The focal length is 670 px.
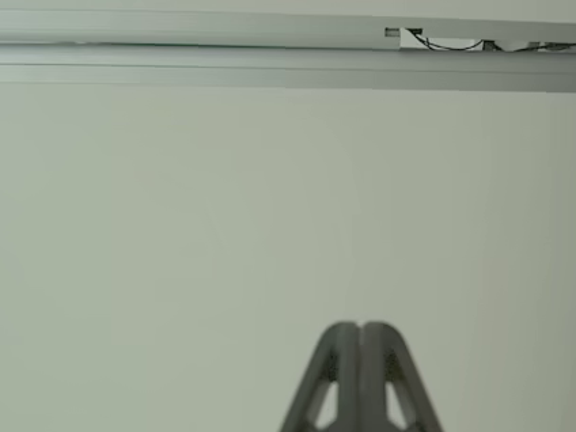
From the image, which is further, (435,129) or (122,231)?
(122,231)

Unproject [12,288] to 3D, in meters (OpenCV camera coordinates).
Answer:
(-0.334, 0.091, 0.852)

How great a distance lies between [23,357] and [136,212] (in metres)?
0.291

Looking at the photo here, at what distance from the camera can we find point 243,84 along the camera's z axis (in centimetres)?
69.4

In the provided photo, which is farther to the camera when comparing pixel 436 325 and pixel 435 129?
pixel 436 325

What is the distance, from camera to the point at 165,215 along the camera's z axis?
2.546ft

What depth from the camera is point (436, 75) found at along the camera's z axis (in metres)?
0.665

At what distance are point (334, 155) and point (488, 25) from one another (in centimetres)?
19.8

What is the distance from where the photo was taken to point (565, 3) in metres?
0.614

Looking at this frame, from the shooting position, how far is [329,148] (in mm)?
712

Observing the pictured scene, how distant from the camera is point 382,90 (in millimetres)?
677

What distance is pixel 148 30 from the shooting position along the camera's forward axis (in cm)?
68.2

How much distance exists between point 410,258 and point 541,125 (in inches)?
8.07

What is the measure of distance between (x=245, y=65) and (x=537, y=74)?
0.938ft

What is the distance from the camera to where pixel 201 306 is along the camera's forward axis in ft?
2.728

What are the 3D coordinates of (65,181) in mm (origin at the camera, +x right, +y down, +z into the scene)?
(-240, -36, 771)

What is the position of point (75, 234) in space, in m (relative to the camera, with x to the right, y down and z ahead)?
(-0.242, 0.023, 0.804)

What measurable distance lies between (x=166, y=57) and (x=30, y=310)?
1.250 feet

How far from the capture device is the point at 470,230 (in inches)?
28.96

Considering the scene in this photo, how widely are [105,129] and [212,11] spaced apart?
0.173 metres
